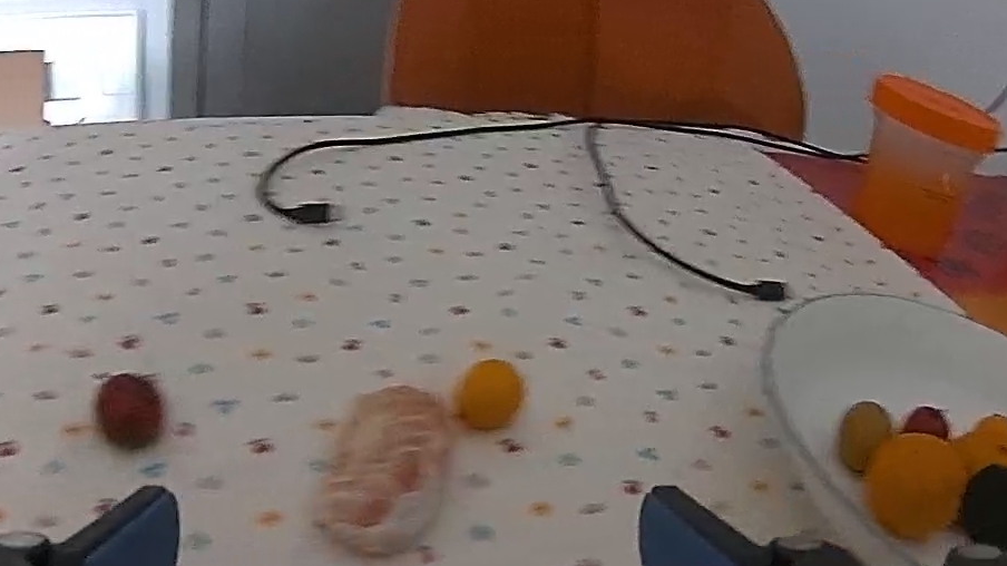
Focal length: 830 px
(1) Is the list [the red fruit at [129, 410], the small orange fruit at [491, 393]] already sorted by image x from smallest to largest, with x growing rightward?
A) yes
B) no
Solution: A)
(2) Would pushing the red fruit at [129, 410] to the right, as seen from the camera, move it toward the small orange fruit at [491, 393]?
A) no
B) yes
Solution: B)
